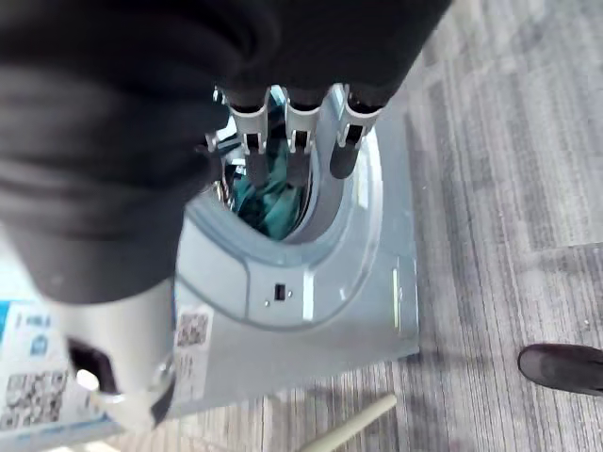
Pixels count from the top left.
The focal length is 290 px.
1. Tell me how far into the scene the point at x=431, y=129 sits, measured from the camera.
About 60.3 centimetres
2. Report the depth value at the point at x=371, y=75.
About 7.4 centimetres
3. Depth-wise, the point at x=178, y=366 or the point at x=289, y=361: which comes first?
The point at x=178, y=366
